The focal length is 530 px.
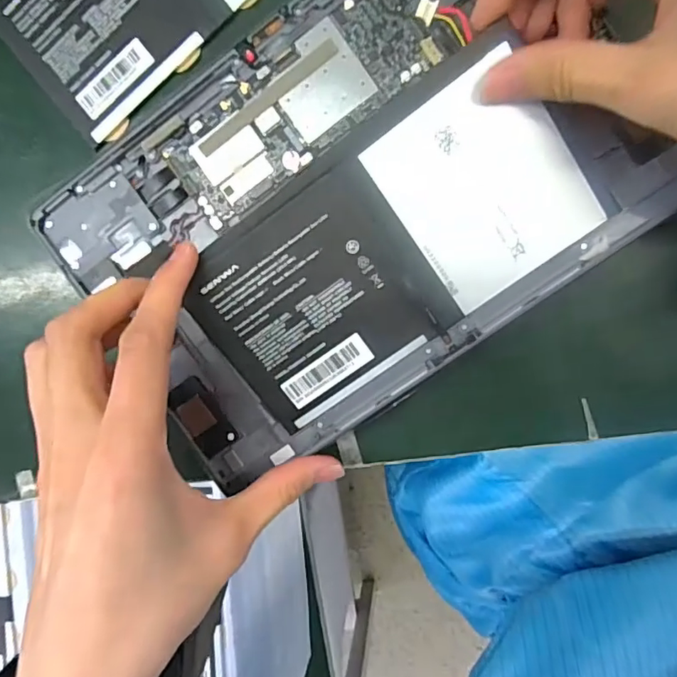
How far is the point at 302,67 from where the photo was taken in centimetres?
23.0

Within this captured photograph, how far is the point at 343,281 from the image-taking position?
0.754ft

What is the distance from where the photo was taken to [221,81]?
0.781 ft

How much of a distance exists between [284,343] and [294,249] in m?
0.042

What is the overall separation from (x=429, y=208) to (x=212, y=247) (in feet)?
0.306

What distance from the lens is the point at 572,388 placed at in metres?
0.257

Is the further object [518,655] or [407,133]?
[518,655]

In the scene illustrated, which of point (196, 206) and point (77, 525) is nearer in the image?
point (77, 525)

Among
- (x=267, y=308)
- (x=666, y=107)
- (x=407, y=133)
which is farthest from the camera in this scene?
(x=267, y=308)

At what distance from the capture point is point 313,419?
24.8 centimetres

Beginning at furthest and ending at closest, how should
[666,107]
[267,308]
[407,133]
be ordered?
[267,308], [407,133], [666,107]

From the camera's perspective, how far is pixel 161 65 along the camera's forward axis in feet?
0.860

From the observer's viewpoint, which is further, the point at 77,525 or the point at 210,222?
the point at 210,222

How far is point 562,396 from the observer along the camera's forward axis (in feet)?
0.850

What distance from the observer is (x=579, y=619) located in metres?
0.243

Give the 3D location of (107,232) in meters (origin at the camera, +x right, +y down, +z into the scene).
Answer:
(-0.106, -0.049, 0.251)

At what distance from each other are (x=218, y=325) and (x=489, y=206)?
0.127 metres

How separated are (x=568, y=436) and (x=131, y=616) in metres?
0.201

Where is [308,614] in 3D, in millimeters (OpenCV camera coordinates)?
(-28, 270, 528)

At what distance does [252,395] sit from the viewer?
0.816 ft

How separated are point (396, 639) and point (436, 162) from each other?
1.041 meters

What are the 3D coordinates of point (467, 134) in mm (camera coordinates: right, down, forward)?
(52, -82, 210)

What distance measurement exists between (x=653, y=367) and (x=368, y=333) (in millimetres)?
140
